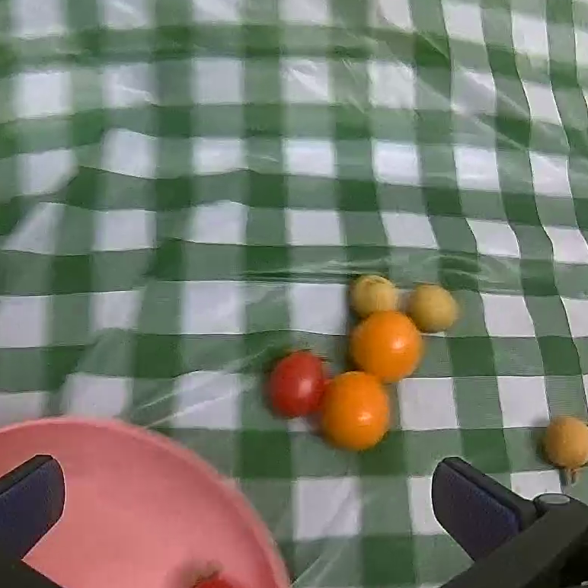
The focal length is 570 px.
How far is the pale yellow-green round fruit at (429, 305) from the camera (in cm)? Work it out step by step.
True span ≈ 3.0 cm
Edge pixels: (413, 290), (450, 326)
Apparent span = √((450 - 413)² + (326 - 290)²) = 52 px
Depth = focal length · true span / apparent span = 570 · 3.0 / 52 = 32.9 cm
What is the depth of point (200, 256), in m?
0.33
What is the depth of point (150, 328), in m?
0.31
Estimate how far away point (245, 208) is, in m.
0.35
